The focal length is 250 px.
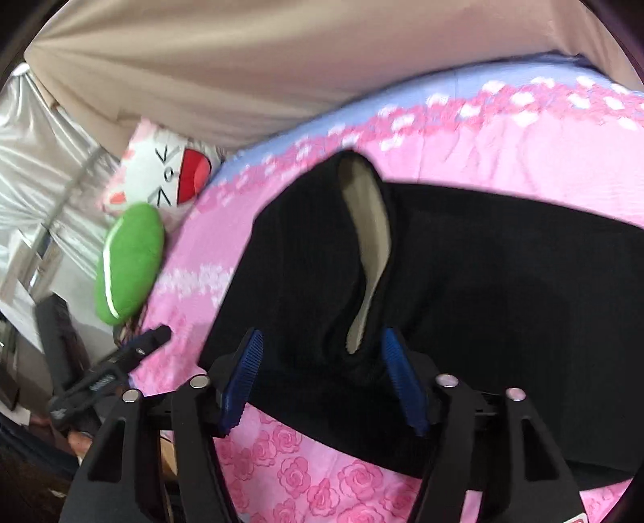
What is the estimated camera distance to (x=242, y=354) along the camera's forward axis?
88 millimetres

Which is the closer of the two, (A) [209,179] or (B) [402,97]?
(B) [402,97]

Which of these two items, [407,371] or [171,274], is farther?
[171,274]

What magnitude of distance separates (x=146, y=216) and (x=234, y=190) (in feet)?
0.942

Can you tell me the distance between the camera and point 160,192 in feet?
2.103

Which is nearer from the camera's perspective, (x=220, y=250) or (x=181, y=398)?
(x=181, y=398)

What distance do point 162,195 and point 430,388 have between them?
84.4cm

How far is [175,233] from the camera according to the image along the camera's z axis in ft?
2.136

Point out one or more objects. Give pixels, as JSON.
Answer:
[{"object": "pants", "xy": [502, 274]}]

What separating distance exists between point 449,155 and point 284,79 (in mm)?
375

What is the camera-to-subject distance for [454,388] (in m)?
0.067

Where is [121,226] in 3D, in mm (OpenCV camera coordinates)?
(-569, -121, 520)

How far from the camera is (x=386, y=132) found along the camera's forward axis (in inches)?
12.17

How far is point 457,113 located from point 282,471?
0.435 m

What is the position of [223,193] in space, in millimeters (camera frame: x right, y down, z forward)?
(-251, -192, 571)

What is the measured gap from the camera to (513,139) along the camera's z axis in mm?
181

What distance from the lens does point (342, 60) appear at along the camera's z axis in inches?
12.73

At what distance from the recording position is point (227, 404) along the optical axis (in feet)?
0.216
